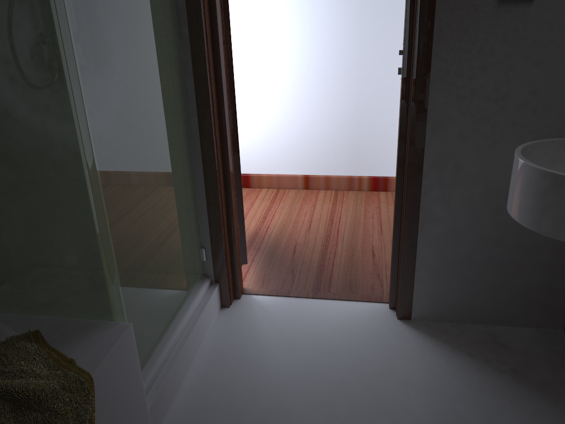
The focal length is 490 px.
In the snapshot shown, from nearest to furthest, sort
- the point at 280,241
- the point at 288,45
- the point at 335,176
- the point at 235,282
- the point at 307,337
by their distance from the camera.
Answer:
the point at 307,337
the point at 235,282
the point at 280,241
the point at 288,45
the point at 335,176

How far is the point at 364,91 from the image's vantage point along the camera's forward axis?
3.31 metres

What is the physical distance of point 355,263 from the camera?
8.43ft

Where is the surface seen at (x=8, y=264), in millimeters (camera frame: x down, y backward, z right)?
(149, -1395, -781)

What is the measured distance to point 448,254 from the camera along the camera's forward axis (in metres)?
1.96

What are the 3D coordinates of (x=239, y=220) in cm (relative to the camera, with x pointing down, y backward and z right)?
(4, -224, -20)

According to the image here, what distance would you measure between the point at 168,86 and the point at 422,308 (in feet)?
4.44

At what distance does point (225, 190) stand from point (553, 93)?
1279 millimetres

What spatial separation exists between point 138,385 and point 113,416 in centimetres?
14

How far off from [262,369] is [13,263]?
94cm

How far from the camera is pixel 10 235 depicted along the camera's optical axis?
4.45 ft

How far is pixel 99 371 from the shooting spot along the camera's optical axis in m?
1.22

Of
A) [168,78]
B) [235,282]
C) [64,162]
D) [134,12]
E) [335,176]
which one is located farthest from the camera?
[335,176]

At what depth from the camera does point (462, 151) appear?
179cm

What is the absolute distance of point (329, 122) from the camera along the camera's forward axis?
3428 mm

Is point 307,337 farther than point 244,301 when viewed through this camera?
No

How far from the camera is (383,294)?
2287mm

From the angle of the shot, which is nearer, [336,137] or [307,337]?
[307,337]

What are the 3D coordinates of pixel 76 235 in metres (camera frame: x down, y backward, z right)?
(0.06, -1.32, -0.55)

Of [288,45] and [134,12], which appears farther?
[288,45]

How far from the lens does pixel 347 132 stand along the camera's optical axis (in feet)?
11.3

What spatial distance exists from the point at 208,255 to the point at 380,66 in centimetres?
185

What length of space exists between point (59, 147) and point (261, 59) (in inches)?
91.8
